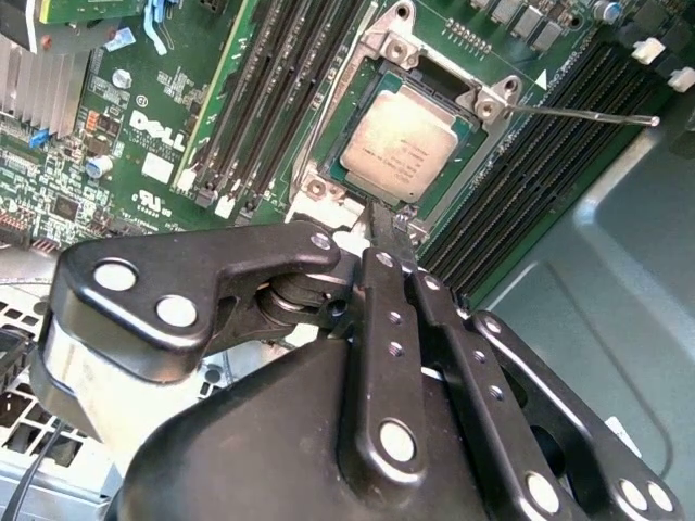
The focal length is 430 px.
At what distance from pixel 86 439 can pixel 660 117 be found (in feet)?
1.064

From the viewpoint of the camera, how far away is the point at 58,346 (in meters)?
0.070

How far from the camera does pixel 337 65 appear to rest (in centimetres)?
18.1

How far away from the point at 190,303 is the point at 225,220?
159 mm

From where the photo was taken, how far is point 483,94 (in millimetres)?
181

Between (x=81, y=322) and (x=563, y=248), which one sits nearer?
(x=81, y=322)

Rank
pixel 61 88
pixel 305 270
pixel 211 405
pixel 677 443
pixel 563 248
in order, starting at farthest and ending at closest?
1. pixel 563 248
2. pixel 61 88
3. pixel 677 443
4. pixel 305 270
5. pixel 211 405

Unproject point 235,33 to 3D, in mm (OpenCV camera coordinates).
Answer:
(-39, -78, 148)

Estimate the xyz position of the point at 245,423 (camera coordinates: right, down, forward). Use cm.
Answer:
(-1.4, 2.3, 6.0)

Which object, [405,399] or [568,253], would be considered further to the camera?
[568,253]

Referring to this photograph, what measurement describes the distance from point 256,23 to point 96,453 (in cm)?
22.6

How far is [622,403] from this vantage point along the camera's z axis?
0.146 meters

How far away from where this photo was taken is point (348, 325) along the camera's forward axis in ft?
0.319

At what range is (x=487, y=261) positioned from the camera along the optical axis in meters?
0.228

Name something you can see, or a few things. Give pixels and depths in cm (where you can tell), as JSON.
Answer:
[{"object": "cpu", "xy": [404, 139], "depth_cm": 18.9}, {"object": "thin locking lever", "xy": [576, 114]}]

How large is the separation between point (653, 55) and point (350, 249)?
0.455 feet

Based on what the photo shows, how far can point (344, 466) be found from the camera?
0.060 metres

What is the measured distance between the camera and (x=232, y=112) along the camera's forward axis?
0.617 ft
